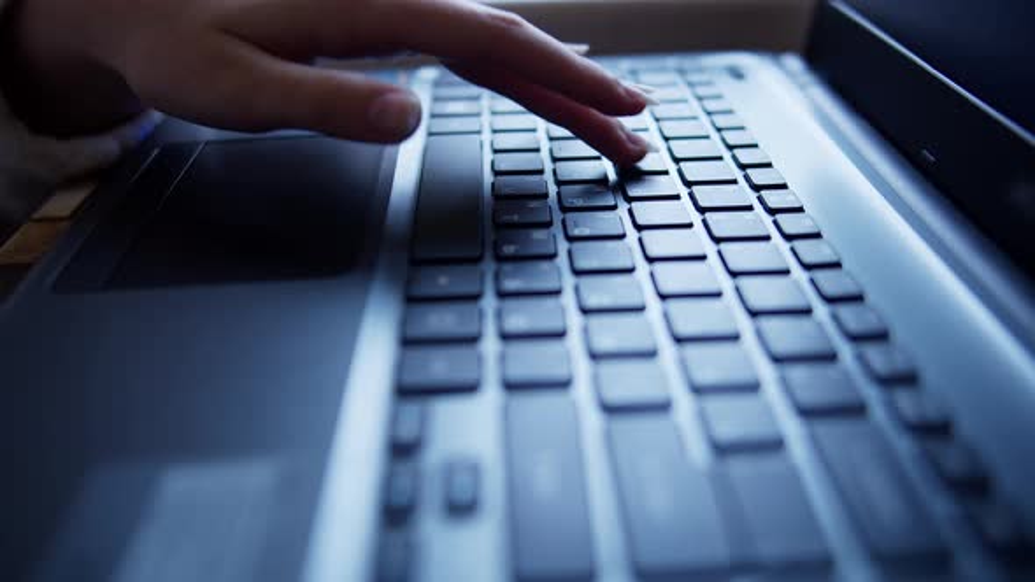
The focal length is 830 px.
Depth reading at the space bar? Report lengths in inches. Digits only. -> 8.7
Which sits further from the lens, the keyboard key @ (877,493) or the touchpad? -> touchpad
